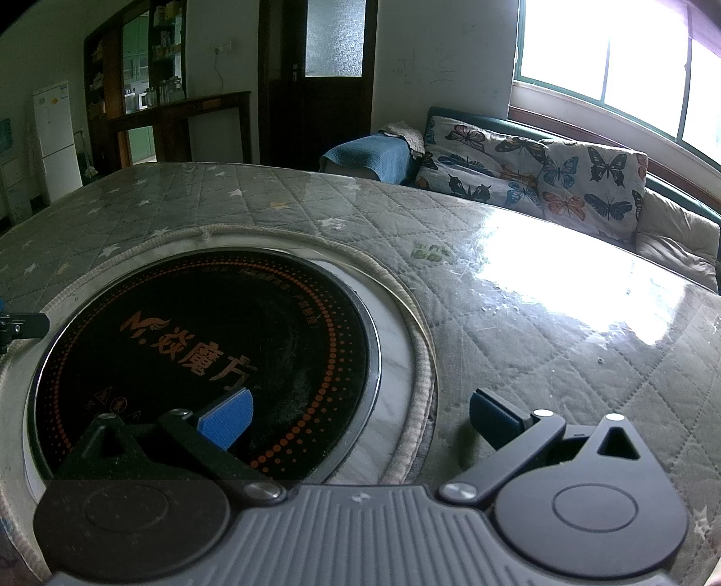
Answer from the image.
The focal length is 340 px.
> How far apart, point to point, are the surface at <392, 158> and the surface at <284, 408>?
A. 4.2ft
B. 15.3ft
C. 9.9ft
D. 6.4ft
A
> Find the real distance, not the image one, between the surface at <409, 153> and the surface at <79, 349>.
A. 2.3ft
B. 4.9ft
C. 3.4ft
B
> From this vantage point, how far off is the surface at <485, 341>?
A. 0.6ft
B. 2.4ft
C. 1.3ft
A
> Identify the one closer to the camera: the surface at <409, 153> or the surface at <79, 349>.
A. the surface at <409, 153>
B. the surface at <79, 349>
B
